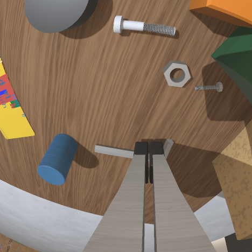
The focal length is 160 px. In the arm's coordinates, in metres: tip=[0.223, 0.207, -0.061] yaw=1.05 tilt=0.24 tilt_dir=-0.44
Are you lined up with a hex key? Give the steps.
Hex key: pixel (129, 151)
Where the gripper would land: (148, 141)
Offset right in the image ≈ -0.018 m
Offset up in the image ≈ -0.009 m
Image right, in the arm's axes = (cos(yaw), sin(yaw)) = (cos(1.05), sin(1.05)) = (0.498, 0.867)
Image up, in the arm's axes = (-sin(yaw), cos(yaw)) = (-0.867, 0.498)
Move = offset right × image right + offset up × image up = -0.018 × (0.498, 0.867) + (-0.009) × (-0.867, 0.498) = (-0.001, -0.020) m
Target = tip + move = (0.223, 0.207) + (-0.001, -0.020) = (0.222, 0.187) m
Distance to move = √((-0.001)² + (-0.020)²) = 0.02002 m
Lined up (within 0.02 m)? 0.02002 ≥ 0.02, so no
